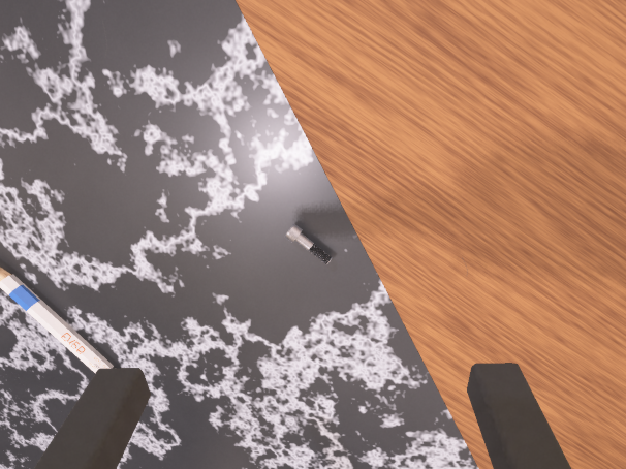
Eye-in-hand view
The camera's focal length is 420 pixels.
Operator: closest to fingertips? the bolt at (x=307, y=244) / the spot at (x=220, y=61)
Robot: The bolt at (x=307, y=244)
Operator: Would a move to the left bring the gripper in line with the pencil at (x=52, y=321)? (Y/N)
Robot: Y
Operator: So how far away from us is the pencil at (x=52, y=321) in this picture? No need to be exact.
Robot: 0.25 meters
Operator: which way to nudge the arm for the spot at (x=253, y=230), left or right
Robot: Left
